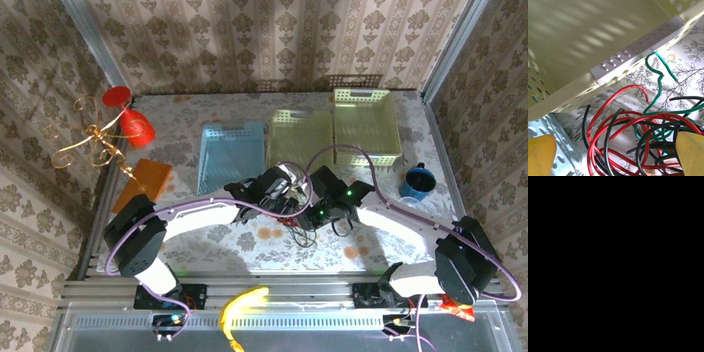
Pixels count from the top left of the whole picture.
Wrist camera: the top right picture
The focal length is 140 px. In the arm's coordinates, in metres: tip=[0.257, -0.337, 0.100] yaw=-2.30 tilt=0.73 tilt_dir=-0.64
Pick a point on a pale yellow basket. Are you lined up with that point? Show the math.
Pale yellow basket: at (567, 44)
Spot straight below the gripper: (621, 134)
Gap right in the picture ≈ -0.072 m
Gap up in the picture ≈ 0.124 m
Picture right, in the arm's axes = (cos(yaw), sin(yaw)) = (cos(-2.30), sin(-2.30)) = (-0.666, -0.746)
Picture up, in the arm's axes = (-sin(yaw), cos(yaw)) = (0.746, -0.666)
Move = gap right × picture right + gap up × picture up = -0.072 × (-0.666, -0.746) + 0.124 × (0.746, -0.666) = (0.140, -0.029) m
New position = tip + move = (0.257, -0.337) + (0.140, -0.029) = (0.397, -0.366) m
Length of the move = √(0.140² + (-0.029)²) = 0.143 m
Lined up (within 0.02 m)? 0.143 ≥ 0.02, so no
